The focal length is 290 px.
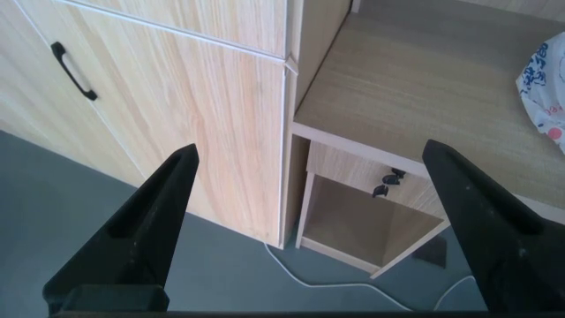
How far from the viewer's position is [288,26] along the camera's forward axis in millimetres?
305

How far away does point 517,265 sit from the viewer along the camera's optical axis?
0.247ft

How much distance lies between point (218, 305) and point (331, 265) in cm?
40.0

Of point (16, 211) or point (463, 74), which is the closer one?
point (463, 74)

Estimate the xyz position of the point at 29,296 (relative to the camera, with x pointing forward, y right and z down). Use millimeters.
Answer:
(987, -874, 436)

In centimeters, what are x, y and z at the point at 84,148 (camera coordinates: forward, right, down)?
(90.2, -63.0, -6.1)

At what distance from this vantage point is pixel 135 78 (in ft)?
1.554

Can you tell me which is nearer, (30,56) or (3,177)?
(30,56)

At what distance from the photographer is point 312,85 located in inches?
18.73

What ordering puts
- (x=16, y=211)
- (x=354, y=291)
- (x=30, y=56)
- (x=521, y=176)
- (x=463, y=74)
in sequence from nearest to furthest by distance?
(x=521, y=176) < (x=463, y=74) < (x=30, y=56) < (x=354, y=291) < (x=16, y=211)

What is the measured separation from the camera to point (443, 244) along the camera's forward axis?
107.2 centimetres

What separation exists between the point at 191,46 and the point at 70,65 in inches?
12.35

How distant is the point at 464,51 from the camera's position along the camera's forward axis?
1.765ft

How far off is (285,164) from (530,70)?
17.00 inches

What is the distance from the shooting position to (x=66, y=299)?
64 mm

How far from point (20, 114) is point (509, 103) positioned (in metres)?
1.240

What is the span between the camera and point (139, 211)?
0.092 m

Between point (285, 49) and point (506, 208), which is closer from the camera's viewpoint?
point (506, 208)

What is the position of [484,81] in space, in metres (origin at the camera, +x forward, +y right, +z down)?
(0.497, 0.344, -0.149)

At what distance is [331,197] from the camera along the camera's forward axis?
39.86 inches

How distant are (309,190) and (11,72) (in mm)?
726

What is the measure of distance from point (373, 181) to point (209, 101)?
0.301 metres

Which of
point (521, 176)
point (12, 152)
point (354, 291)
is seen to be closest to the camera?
point (521, 176)
